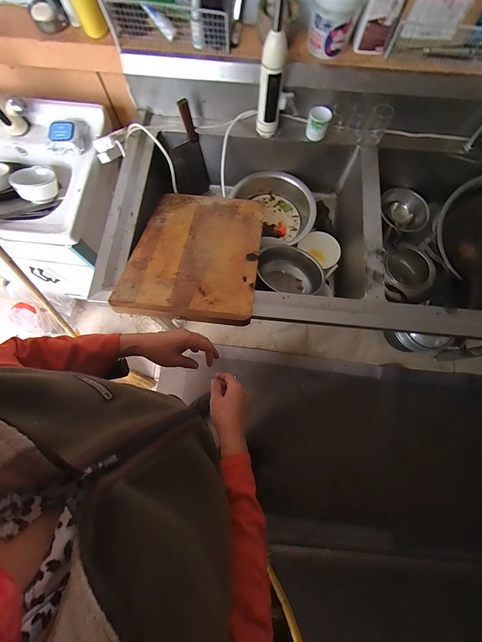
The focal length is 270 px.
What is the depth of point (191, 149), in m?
0.883
